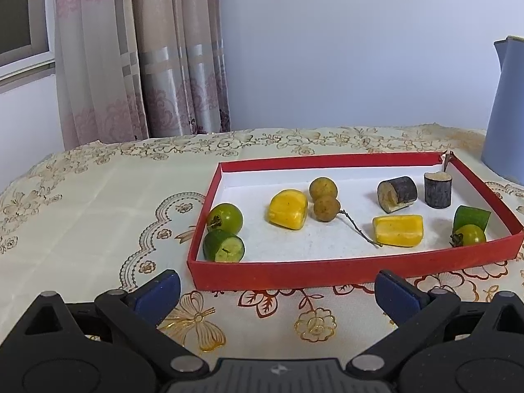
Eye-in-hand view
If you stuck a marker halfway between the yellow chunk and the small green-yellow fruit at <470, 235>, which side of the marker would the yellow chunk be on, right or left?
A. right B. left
B.
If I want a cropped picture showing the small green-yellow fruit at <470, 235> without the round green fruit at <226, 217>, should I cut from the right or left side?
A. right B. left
B.
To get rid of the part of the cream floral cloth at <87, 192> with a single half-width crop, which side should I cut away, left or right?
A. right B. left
B.
